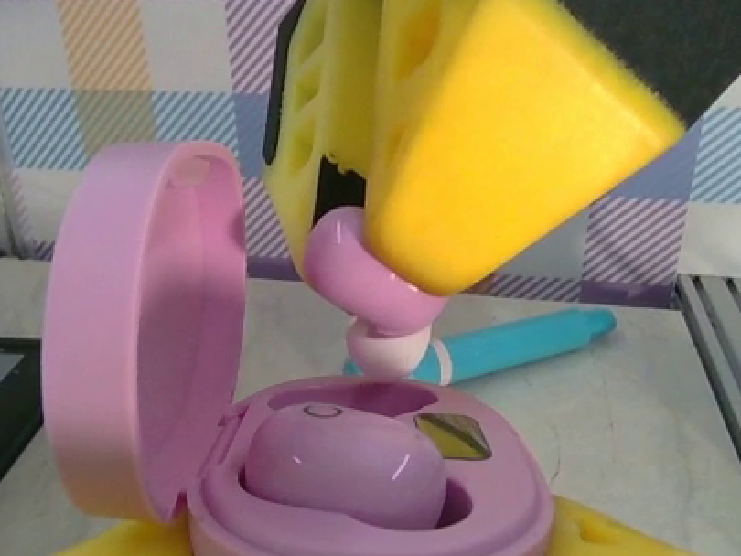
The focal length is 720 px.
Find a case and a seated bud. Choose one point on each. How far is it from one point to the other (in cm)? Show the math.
Case: at (368, 540), depth ≈ 6.2 cm
Seated bud: at (341, 467), depth ≈ 6.9 cm
Gap across the image ≈ 0.5 cm
Depth gap = 6.9 - 6.2 = 0.7 cm
Distance = sqrt(gap across the image^2 + depth gap^2) = sqrt(0.5^2 + 0.7^2) = 0.9 cm
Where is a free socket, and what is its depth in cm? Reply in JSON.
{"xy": [401, 401], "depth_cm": 10.3}
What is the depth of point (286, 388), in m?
0.099
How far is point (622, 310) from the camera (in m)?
0.636
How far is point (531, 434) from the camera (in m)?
0.485
